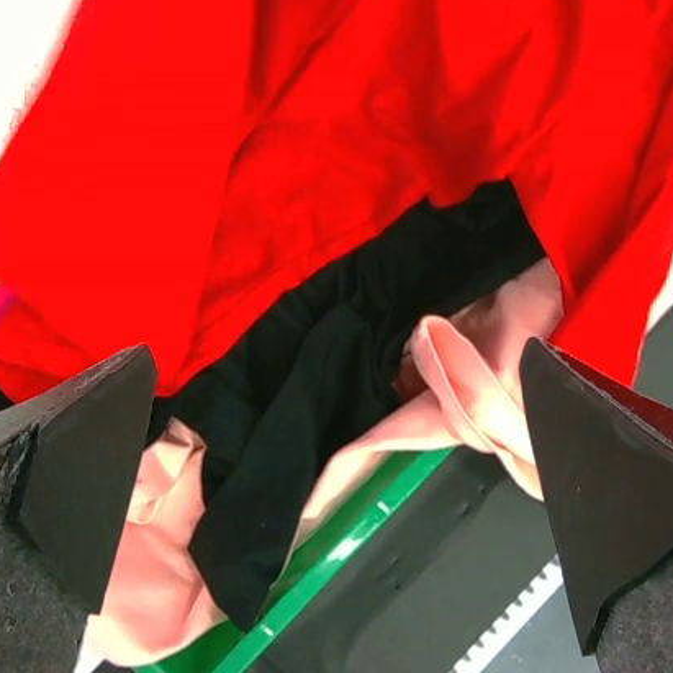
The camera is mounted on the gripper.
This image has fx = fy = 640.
Is the red cloth at (451, 58) most distant from the right or left edge of the photo? Answer: left
Hooking the red cloth at (451, 58) and towing it rightward across the picture would take it which way, toward the centre or away from the centre? Answer: away from the centre
